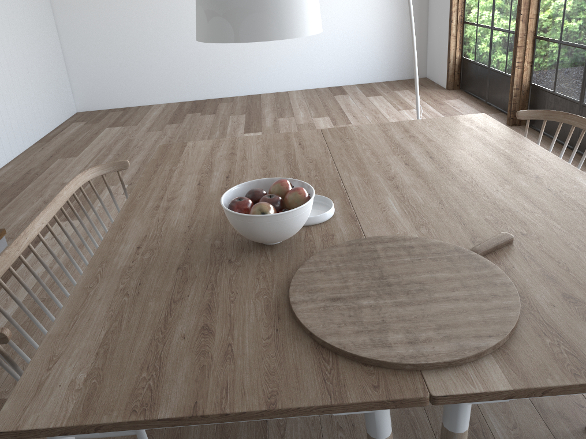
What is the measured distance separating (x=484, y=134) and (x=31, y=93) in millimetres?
5517

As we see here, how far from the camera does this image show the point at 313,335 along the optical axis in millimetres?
1268

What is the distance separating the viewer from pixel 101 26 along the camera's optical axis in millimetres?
6947

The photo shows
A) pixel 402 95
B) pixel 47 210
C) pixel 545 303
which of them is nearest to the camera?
pixel 545 303

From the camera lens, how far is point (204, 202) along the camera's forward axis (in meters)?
2.09

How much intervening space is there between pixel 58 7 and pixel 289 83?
3428mm

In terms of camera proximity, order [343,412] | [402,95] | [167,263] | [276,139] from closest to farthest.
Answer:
[343,412] < [167,263] < [276,139] < [402,95]

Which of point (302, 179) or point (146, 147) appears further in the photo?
point (146, 147)

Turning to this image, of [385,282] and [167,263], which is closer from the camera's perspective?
[385,282]

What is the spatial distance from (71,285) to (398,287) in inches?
89.5

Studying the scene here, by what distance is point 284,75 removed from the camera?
742 centimetres

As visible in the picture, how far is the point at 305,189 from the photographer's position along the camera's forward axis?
1687mm

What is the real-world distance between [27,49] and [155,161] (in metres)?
4.59

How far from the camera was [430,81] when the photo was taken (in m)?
7.28

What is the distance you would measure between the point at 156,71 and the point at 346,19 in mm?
2826

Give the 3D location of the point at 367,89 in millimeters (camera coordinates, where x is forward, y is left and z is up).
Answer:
(7159, -1041, 1827)

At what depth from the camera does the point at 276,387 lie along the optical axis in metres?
1.14

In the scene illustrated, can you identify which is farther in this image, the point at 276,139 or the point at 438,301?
the point at 276,139

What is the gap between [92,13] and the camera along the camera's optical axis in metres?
6.86

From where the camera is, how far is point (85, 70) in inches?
283

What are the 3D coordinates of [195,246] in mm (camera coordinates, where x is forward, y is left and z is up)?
(1750, 336, -94)

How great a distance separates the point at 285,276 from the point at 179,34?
6.40 m

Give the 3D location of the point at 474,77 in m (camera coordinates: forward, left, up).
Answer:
(6.20, -2.18, 1.71)
